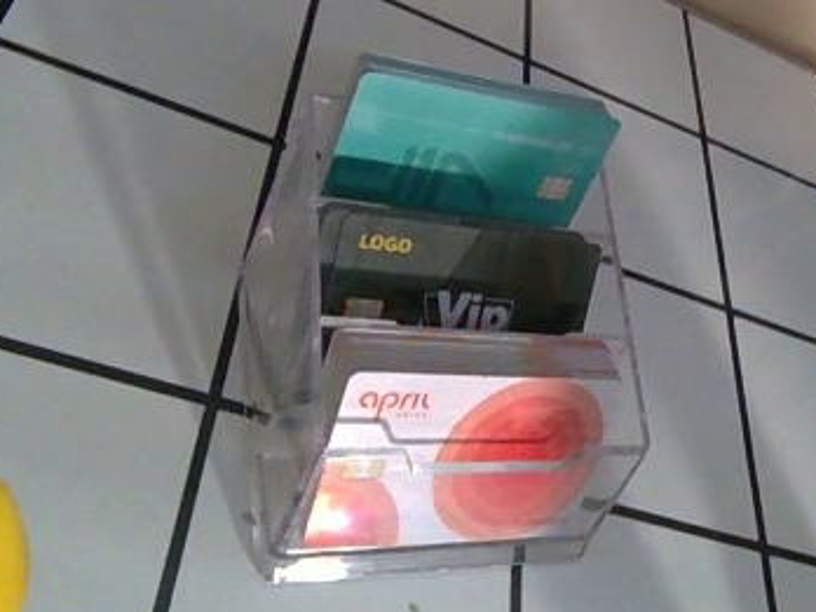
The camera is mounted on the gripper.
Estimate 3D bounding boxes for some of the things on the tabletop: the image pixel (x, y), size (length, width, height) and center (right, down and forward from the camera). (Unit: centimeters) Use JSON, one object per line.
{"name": "clear acrylic card holder", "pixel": [371, 446], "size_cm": [11.4, 10.5, 5.5], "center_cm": [0.7, 1.2, 27.9]}

